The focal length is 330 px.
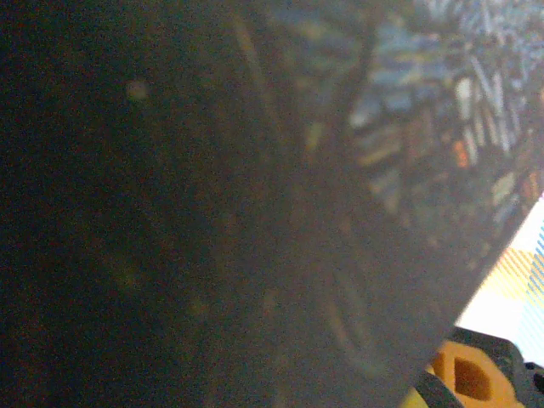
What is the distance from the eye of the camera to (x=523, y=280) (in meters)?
0.567

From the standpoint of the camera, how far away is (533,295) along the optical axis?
556 millimetres

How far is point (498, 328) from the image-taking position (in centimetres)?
58.0

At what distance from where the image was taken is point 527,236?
573 mm

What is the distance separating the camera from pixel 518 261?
0.576 metres

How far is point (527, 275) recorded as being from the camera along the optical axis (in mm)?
565
